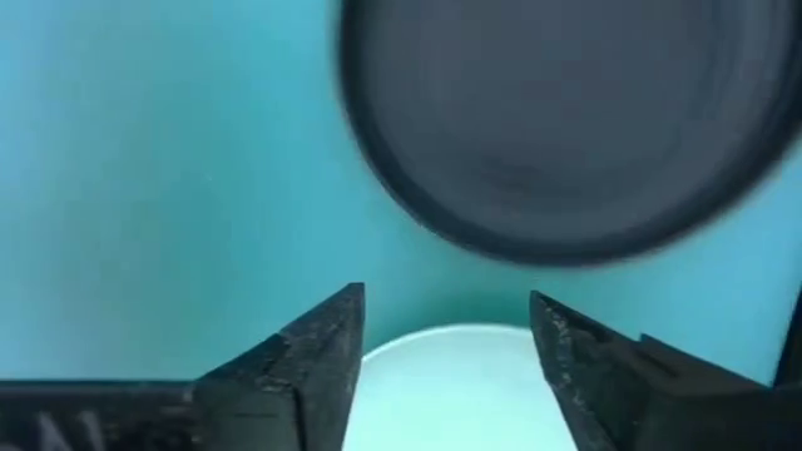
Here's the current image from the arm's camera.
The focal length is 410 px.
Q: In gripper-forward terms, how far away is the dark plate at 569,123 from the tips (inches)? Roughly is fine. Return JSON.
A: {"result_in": 3}
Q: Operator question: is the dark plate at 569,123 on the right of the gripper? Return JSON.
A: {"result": true}
